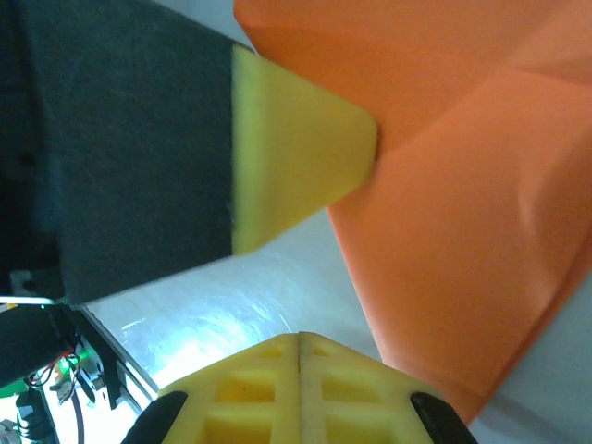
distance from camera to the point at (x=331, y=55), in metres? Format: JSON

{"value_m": 0.088}

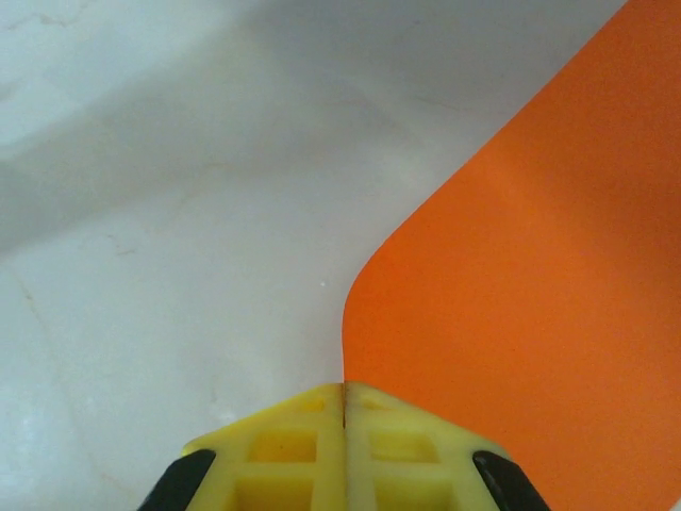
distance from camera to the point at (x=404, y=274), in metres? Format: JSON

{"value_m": 0.145}

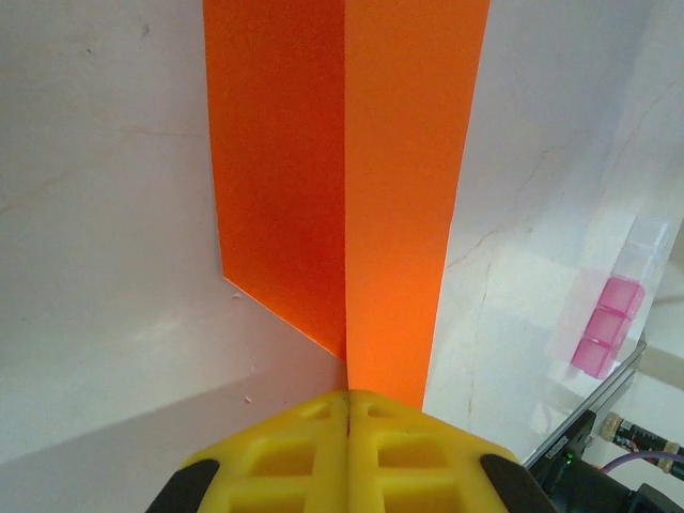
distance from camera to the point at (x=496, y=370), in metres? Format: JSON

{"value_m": 0.256}

